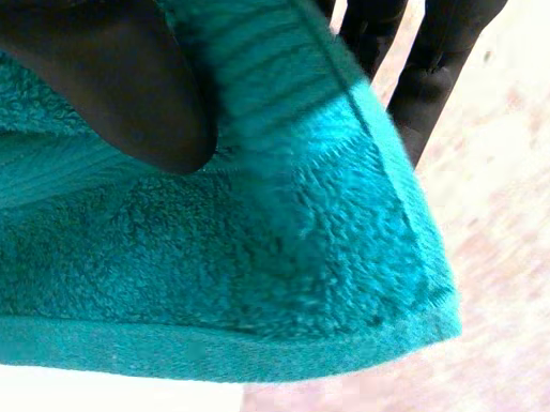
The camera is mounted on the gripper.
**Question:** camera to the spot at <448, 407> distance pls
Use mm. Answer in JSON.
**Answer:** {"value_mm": 729}

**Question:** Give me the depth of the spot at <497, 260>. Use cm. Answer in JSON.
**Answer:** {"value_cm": 64.0}

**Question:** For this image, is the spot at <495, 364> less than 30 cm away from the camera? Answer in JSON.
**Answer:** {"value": false}

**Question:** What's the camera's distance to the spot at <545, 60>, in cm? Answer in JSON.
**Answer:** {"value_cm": 53.7}

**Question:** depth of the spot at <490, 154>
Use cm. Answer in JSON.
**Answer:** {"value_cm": 58.8}

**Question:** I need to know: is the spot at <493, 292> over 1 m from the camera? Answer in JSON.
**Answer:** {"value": false}

